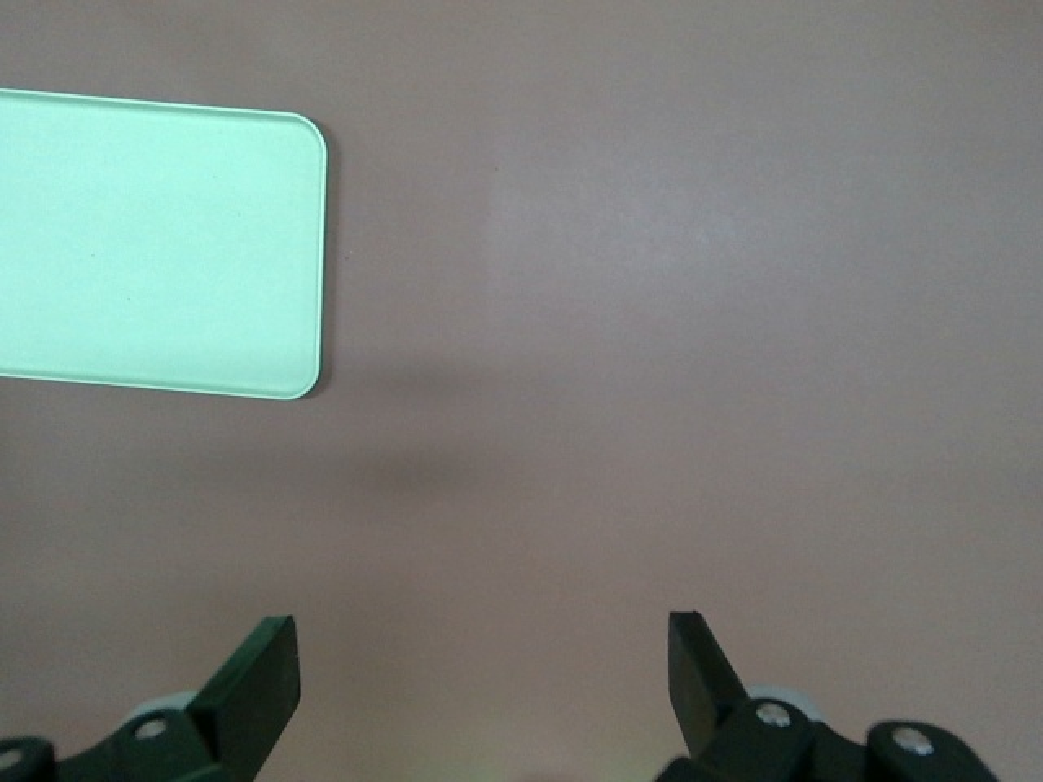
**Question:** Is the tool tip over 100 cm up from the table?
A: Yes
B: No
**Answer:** B

